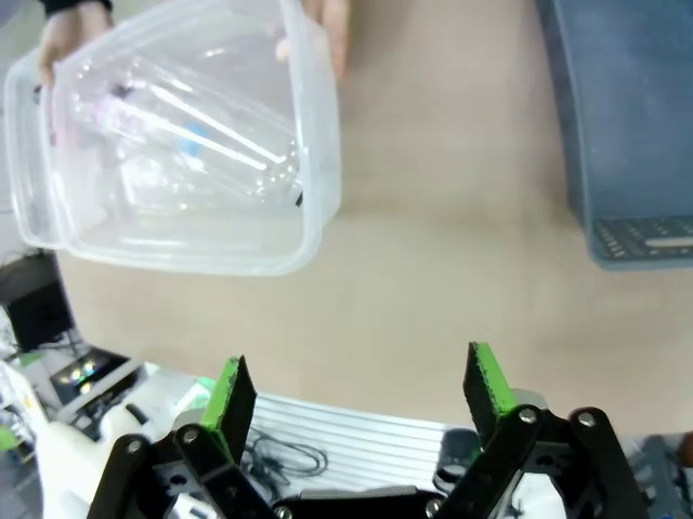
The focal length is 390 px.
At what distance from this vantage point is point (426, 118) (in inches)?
13.99

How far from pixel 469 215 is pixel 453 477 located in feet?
1.615

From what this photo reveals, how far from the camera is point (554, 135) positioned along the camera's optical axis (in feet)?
1.062

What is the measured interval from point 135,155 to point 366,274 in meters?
0.331

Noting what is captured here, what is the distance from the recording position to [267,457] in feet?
2.818

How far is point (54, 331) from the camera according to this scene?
4.729 feet

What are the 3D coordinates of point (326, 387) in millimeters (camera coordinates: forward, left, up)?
(525, 28, -164)

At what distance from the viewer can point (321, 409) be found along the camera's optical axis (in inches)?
29.44

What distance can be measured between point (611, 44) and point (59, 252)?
35.08 inches

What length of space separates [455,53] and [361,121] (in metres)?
0.116

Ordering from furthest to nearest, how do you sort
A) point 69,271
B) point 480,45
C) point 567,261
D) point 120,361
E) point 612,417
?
1. point 120,361
2. point 69,271
3. point 612,417
4. point 567,261
5. point 480,45

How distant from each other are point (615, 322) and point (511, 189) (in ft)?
0.657

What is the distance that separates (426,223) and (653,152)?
0.254 meters

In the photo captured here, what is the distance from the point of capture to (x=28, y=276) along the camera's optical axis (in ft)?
4.823

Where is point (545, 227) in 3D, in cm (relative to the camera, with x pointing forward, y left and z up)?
(36.1, -19.9, 4.1)

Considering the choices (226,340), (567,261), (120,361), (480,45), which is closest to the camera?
(480,45)

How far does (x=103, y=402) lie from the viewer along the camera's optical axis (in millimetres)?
1872

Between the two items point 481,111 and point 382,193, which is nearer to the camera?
point 481,111

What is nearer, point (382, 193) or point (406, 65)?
point (406, 65)

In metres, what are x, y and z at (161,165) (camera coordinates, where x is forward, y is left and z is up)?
(0.443, 0.230, 0.128)

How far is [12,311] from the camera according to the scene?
1223 millimetres

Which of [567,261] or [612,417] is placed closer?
[567,261]

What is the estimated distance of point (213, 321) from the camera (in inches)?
21.23
